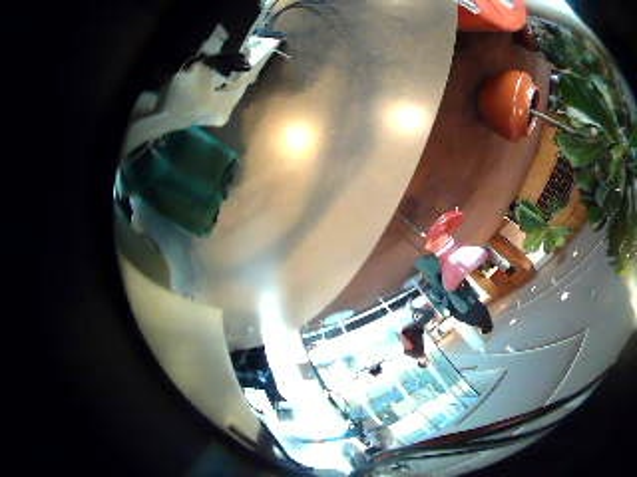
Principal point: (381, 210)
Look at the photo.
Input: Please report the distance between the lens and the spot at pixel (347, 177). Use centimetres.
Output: Approx. 8.0 centimetres
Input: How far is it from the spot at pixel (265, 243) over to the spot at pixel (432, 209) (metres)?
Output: Approx. 1.690 metres
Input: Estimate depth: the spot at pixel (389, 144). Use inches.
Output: Approx. 3.2 inches
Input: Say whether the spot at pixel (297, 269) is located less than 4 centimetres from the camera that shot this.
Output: No
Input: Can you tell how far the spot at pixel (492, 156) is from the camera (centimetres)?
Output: Approx. 170.0 centimetres
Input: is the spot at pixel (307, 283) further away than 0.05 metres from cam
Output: Yes
